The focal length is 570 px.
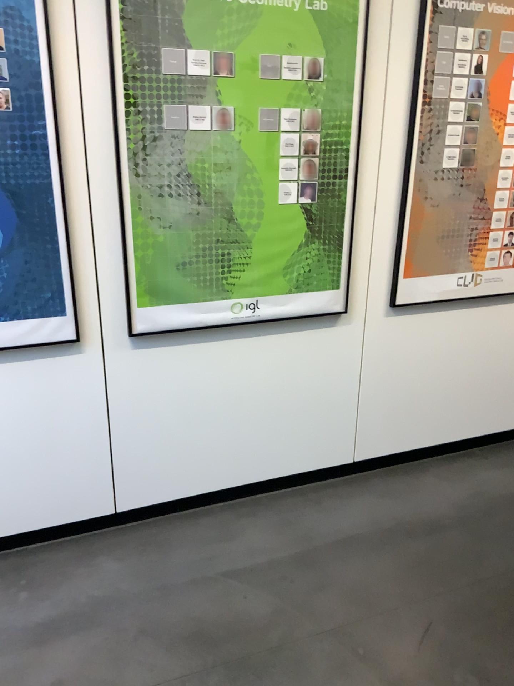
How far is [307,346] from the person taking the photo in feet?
7.95

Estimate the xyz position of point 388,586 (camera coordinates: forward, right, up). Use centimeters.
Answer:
(208, 48, -92)

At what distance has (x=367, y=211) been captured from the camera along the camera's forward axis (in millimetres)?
2312

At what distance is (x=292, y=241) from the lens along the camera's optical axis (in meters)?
2.22

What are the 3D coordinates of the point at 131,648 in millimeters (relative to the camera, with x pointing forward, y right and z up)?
(1825, -399, -1001)

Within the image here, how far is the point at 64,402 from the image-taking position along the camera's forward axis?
212 centimetres

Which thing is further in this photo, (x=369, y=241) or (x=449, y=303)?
(x=449, y=303)

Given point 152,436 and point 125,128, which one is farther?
point 152,436

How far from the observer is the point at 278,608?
1.98 m

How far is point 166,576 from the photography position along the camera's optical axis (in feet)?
6.93

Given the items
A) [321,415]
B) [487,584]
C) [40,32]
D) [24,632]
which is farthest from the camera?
[321,415]

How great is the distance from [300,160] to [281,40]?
1.33 feet

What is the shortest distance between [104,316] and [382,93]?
1.35 meters

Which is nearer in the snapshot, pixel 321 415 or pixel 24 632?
pixel 24 632

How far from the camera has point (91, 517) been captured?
2314 millimetres

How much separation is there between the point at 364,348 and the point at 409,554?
2.83ft

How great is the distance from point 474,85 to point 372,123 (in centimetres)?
47

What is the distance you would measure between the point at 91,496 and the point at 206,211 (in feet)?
3.97

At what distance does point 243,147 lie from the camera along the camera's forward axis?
2029 millimetres

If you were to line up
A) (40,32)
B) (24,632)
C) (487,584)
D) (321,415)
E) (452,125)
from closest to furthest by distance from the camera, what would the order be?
(40,32), (24,632), (487,584), (452,125), (321,415)

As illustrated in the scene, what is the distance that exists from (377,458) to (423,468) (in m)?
0.23

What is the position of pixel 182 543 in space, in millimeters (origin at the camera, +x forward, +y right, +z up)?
(2279, -295, -832)

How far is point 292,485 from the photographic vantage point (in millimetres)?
2641
